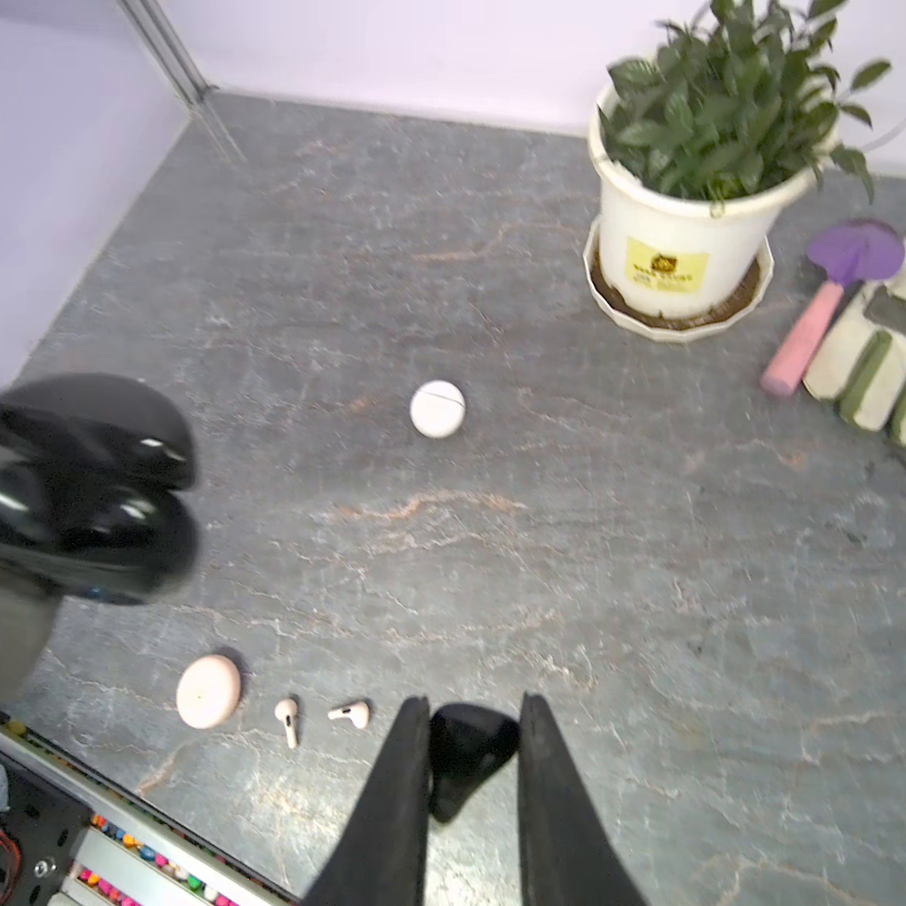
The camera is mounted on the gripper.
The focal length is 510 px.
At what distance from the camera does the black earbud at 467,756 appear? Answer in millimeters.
Roughly 95mm

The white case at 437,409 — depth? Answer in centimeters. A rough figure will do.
Roughly 46cm

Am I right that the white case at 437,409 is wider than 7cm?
Nope

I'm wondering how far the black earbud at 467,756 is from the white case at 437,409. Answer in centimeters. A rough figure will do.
Roughly 38cm

